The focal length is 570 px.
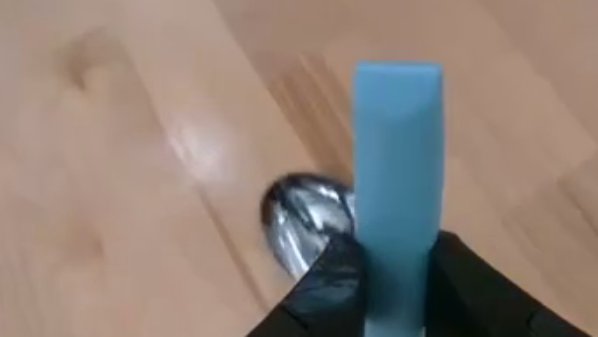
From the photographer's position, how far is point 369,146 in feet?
0.305

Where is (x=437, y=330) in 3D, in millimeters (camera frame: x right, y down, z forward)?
(22, 26, 89)

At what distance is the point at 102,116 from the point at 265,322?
210 mm

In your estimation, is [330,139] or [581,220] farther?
[330,139]

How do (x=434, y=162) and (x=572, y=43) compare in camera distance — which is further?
(x=572, y=43)

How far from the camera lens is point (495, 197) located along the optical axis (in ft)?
0.675

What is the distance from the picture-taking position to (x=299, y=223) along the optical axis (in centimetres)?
21.8

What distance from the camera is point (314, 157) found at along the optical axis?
229mm

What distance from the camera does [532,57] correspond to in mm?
218

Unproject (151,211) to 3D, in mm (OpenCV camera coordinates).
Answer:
(-61, 18, 240)

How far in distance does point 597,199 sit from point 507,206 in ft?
0.102

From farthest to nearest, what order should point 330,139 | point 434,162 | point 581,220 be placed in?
point 330,139 > point 581,220 > point 434,162

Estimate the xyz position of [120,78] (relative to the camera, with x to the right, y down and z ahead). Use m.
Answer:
(-0.081, -0.041, 0.264)

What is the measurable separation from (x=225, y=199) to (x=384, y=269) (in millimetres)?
143

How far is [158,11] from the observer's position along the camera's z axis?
0.882 ft

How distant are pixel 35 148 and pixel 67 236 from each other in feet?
0.152

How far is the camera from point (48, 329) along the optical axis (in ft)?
0.775

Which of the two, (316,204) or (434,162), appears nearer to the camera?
(434,162)

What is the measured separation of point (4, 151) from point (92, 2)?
0.082 m

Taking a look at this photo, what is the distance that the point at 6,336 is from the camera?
24.0 centimetres

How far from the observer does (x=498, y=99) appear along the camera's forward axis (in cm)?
21.6

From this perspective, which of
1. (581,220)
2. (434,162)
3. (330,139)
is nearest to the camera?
(434,162)

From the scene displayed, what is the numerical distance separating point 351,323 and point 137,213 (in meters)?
0.186
